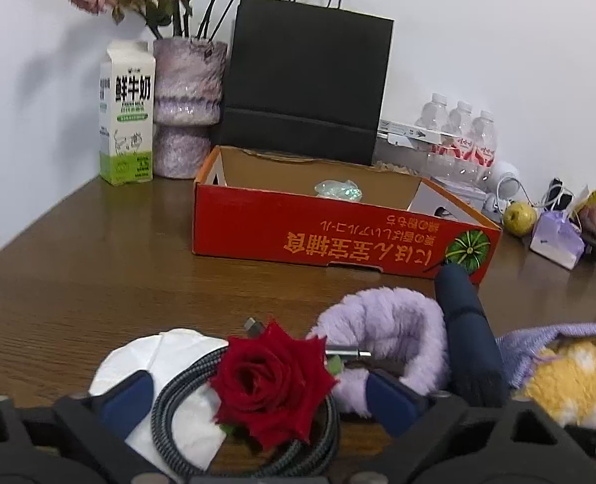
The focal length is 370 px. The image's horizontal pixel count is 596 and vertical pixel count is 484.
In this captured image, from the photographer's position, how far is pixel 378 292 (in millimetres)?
212

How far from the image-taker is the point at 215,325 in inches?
10.16

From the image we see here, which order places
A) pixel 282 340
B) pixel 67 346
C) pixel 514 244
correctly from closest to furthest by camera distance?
pixel 282 340
pixel 67 346
pixel 514 244

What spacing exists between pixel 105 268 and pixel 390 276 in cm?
28.0

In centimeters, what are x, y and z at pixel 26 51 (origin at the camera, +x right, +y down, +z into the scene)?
(-54.7, -42.6, 55.2)

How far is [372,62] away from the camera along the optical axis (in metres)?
0.558

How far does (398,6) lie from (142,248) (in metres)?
0.665

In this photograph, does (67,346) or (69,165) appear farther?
(69,165)

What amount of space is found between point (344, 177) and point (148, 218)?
0.296m

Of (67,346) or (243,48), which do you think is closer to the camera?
(67,346)

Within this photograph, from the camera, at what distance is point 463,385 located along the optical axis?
0.501ft

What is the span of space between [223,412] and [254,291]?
0.520ft

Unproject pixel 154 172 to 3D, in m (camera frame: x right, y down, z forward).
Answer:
(-0.244, -0.124, 0.605)

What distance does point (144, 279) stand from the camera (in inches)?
11.73

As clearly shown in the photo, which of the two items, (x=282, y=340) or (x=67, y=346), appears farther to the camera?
(x=67, y=346)

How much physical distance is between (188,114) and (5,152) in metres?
0.477

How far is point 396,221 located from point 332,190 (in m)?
0.128

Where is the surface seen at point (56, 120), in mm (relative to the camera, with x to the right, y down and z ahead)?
(-487, -268, 626)

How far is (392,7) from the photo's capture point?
0.625 m

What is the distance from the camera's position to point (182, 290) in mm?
293

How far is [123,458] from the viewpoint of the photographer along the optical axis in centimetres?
5.9

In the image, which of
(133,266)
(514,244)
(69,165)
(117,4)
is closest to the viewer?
(133,266)

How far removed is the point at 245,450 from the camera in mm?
165
